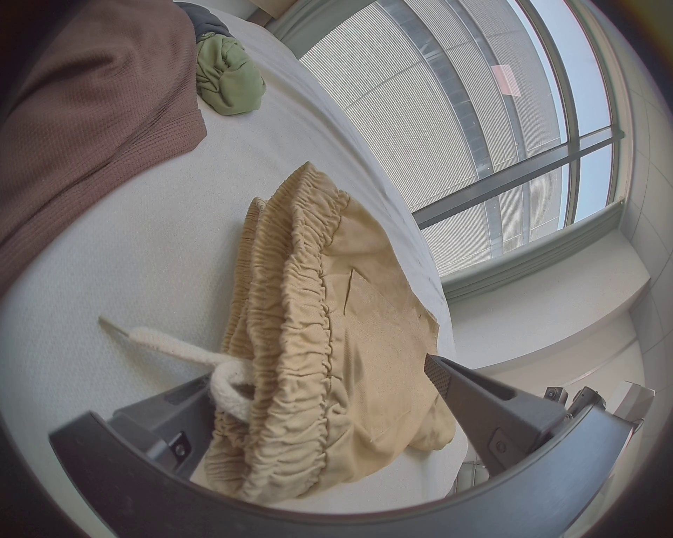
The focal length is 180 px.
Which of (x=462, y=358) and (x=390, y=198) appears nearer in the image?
(x=390, y=198)

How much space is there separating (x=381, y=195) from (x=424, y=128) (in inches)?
33.25

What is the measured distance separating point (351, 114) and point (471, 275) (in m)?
1.650

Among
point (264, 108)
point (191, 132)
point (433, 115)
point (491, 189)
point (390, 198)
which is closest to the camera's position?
point (191, 132)

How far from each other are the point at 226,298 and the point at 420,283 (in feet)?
1.762

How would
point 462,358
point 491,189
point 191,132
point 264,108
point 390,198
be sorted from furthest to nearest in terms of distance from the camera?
point 462,358, point 491,189, point 390,198, point 264,108, point 191,132

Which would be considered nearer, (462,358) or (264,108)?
(264,108)

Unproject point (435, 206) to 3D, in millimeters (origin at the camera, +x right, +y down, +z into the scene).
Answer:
(773, -494, 1264)

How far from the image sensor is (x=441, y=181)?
1.148 meters

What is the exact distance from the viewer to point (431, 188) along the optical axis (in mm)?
1204

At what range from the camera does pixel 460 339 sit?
1572mm

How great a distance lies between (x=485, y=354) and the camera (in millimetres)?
1346

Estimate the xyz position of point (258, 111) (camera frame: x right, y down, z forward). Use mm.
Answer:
(-98, -201, 174)

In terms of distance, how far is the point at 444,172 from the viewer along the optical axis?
3.585ft

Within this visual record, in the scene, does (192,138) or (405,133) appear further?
(405,133)

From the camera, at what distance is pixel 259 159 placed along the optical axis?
15.2 centimetres

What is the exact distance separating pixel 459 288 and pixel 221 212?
2.016 meters

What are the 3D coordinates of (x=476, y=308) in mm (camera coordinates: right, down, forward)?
(1481, 409, 1596)

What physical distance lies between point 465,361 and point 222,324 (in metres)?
2.095

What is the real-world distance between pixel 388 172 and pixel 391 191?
0.488m

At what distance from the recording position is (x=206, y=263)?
0.090m

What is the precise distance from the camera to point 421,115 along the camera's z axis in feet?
2.755

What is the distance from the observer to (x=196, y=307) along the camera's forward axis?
79 millimetres
